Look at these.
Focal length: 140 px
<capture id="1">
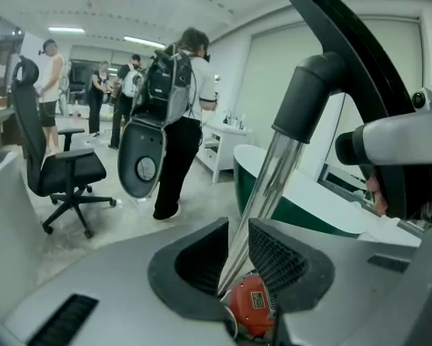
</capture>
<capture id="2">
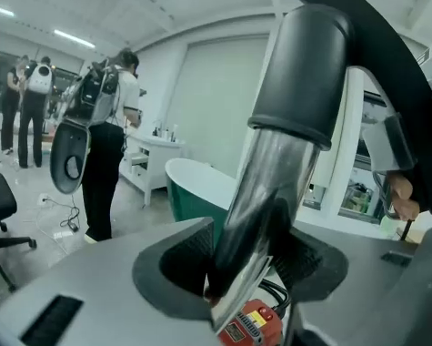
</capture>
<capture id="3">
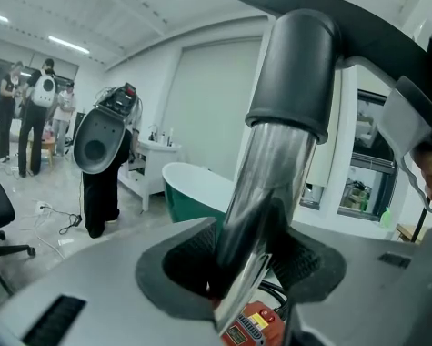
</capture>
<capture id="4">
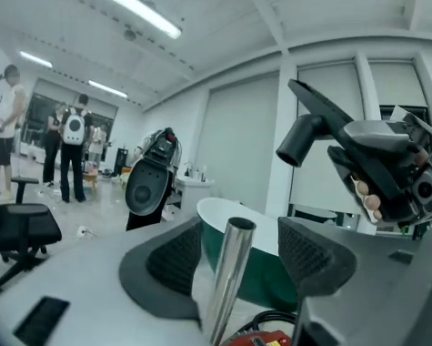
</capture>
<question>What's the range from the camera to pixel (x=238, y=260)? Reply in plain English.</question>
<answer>It's roughly 12.9 centimetres from the lens.</answer>
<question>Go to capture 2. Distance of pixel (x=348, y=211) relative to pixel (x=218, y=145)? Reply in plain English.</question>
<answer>Somewhere around 175.2 centimetres.</answer>
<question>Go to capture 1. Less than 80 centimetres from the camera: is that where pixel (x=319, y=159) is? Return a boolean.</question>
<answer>false</answer>
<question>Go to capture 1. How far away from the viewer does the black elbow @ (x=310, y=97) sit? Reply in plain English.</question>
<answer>8.2 centimetres or so.</answer>
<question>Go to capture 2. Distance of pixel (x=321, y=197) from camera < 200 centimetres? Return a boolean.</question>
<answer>true</answer>
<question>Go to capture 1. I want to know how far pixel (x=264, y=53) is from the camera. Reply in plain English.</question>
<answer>Roughly 162.0 centimetres.</answer>
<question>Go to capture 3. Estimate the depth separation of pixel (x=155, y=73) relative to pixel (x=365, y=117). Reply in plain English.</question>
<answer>Pixel (x=155, y=73) is farther by 119.8 centimetres.</answer>
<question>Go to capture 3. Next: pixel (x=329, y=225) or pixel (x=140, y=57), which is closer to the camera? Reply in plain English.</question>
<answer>Pixel (x=329, y=225), by the look of it.</answer>
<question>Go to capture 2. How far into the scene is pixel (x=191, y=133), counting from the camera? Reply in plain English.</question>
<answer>About 196.9 centimetres.</answer>
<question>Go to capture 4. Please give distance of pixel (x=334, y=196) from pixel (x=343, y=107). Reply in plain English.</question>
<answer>Close to 100.6 centimetres.</answer>
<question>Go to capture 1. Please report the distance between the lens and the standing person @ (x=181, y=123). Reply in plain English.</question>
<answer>Depth: 80.5 centimetres.</answer>
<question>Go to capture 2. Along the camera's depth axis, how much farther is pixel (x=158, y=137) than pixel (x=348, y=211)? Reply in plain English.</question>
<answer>Approximately 77.6 centimetres.</answer>
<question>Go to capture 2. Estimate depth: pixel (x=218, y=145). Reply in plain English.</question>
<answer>I'd estimate 176.1 centimetres.</answer>
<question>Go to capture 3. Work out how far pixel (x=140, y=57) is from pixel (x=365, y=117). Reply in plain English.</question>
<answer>Roughly 435.8 centimetres in a straight line.</answer>
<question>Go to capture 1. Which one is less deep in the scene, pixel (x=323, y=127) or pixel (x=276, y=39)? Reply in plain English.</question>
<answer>Pixel (x=323, y=127) is closest.</answer>
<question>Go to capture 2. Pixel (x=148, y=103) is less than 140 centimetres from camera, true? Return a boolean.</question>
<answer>false</answer>
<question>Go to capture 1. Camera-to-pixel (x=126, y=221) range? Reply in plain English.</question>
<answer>Close to 105.0 centimetres.</answer>
